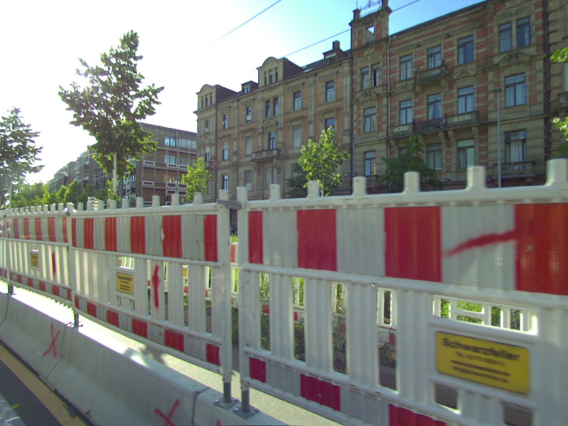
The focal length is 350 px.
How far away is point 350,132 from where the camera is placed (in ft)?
4.75

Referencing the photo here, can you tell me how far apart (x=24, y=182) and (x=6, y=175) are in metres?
0.85

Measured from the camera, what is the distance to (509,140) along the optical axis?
2516 cm

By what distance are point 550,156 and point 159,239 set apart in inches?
1054

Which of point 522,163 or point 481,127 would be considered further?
point 481,127

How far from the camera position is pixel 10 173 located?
15197 mm

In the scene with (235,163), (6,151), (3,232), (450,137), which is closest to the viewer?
(3,232)

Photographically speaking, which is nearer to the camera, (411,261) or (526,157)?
(411,261)

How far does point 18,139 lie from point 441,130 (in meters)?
26.5

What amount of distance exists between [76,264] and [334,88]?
348 inches

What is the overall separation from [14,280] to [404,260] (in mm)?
9421

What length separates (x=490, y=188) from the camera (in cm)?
2554

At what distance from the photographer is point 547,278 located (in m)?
9.71

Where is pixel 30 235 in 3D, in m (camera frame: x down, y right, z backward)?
(0.25, -2.86, -3.83)

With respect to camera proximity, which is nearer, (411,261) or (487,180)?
(411,261)

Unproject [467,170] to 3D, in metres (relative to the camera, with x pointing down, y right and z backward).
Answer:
(-3.05, 13.37, -26.76)

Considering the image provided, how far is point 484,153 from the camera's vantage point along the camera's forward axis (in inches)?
1028

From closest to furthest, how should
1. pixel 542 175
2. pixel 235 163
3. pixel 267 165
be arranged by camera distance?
pixel 542 175
pixel 267 165
pixel 235 163

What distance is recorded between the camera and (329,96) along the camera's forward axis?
1.51 m

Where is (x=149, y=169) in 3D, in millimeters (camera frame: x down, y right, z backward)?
(-289, -927, -2386)

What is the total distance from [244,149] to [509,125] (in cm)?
2618

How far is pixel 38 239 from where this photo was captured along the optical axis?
3.65 metres

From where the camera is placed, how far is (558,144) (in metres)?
23.4
